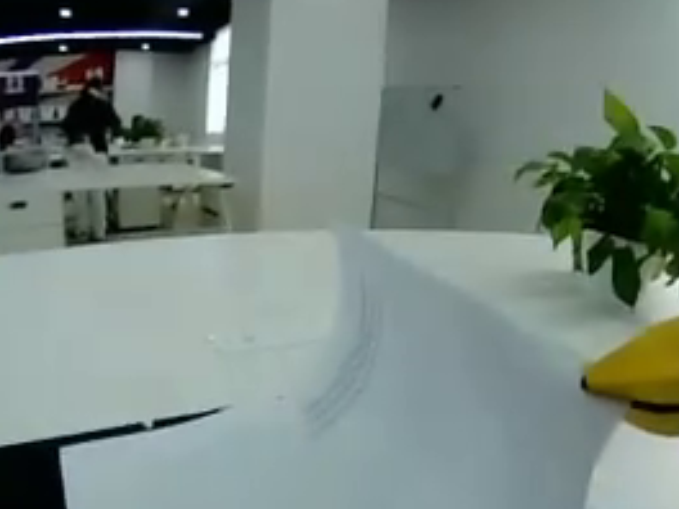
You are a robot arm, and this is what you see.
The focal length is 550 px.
Which one is deeper in the image, point (551, 199) or point (150, 291)?
Answer:
Point (551, 199)
how far between point (474, 52) and point (546, 52)
(Unit: feet)
Answer:
Around 2.0 feet
Of the two, point (657, 26) and point (546, 52), which one is farther back?
Answer:
Point (546, 52)
Which lies at a shorter distance from the camera: point (27, 88) or point (474, 52)?
Answer:
Point (474, 52)
